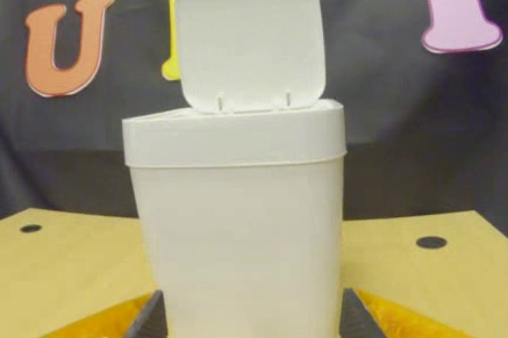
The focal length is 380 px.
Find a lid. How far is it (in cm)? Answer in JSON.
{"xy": [249, 28], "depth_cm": 44.9}
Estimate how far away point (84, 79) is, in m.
0.837
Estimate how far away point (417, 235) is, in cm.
61.2
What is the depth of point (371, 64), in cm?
67.5
